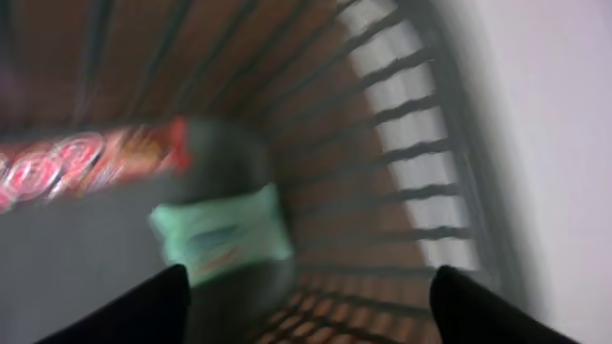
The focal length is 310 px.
Is the target, the green packet at x=222, y=234, left or right of where the fingers are? Answer: Left.
how far do I still have to push forward to be even with the green packet at x=222, y=234 Answer: 20 centimeters.
